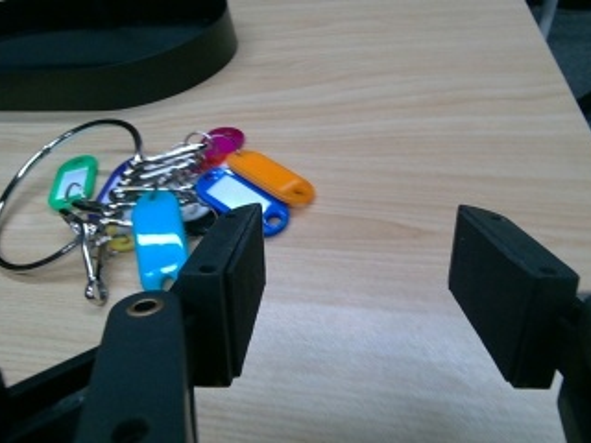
- Which would the camera see as farther away: the spot at pixel (198, 248) or the spot at pixel (449, 368)? Format: JSON
- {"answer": "spot at pixel (449, 368)"}
- In three-dimensional space, how far apart are the spot at pixel (274, 47) and the spot at pixel (442, 272)? (Unit: centimetres) Format: JSON
- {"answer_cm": 24.4}
- need distance the spot at pixel (370, 298) to the spot at pixel (457, 331)
(Unit: centimetres) Format: JSON
- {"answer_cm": 3.3}
- Give the depth of the spot at pixel (274, 47) relative to the camera. (Unit: centimetres) Format: JSON
- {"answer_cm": 32.1}
- In this image, which is closer: the spot at pixel (370, 298) or the spot at pixel (132, 305)? Format: JSON
- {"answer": "spot at pixel (132, 305)"}
- how far away is the spot at pixel (442, 272) from the camera in this shot
(Unit: centimetres) Format: JSON
- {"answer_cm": 15.2}
